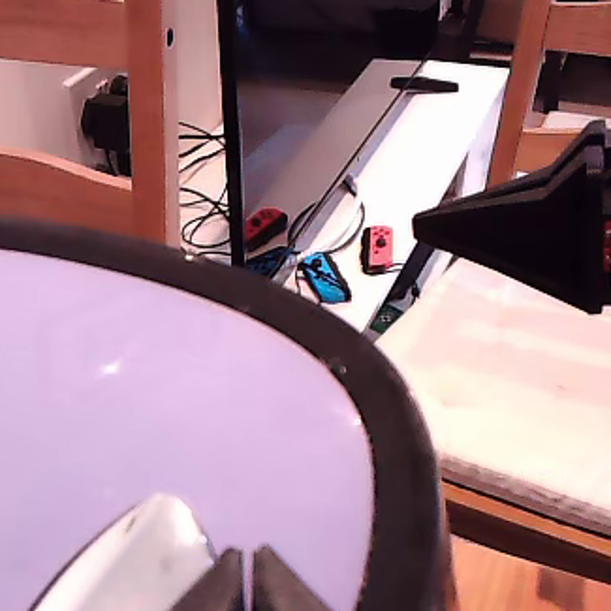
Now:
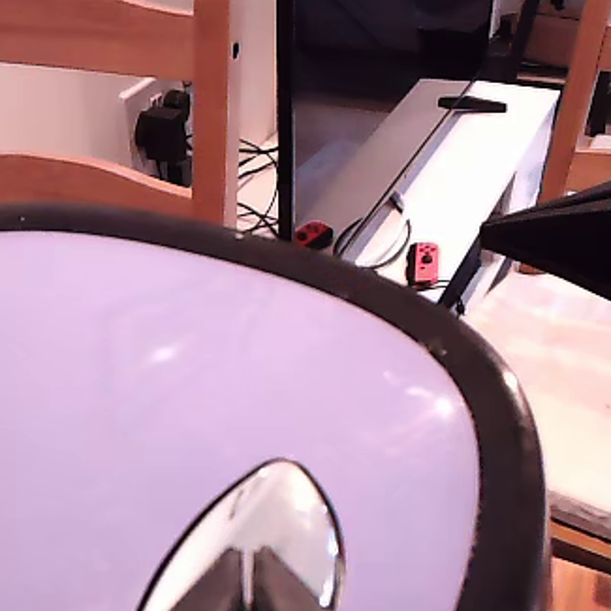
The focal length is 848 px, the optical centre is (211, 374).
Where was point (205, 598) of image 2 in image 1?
on the gripper
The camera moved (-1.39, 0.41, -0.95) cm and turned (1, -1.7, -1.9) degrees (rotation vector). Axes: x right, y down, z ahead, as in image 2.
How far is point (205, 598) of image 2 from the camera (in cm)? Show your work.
Match in image 1: it moves with the camera, so can't triangulate
Estimated depth ≈ 11.1 cm
